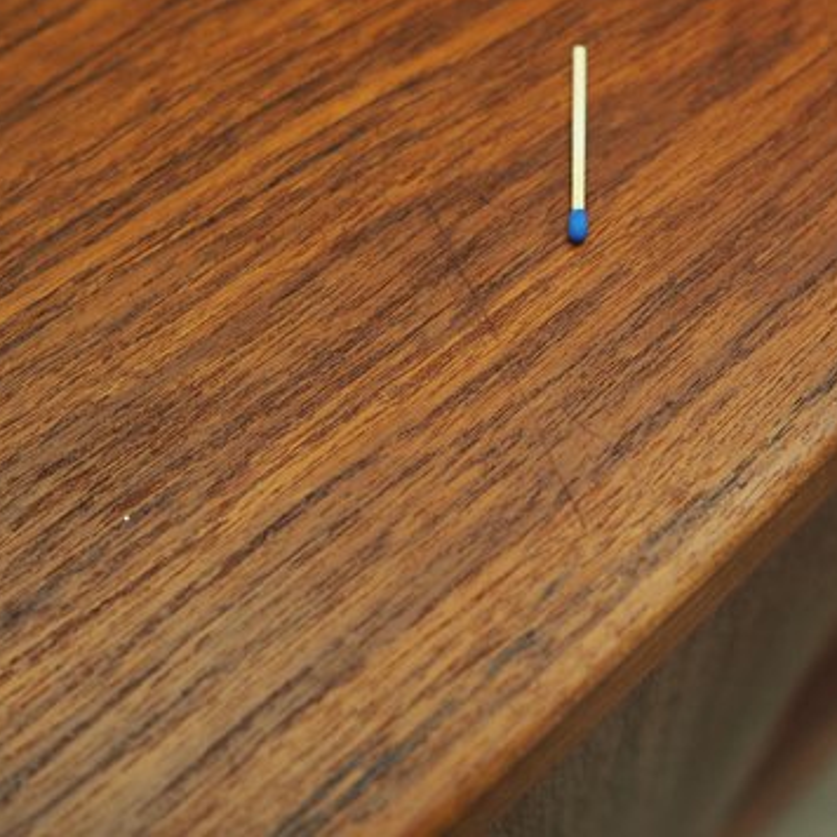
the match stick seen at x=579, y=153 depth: 35.5 cm.
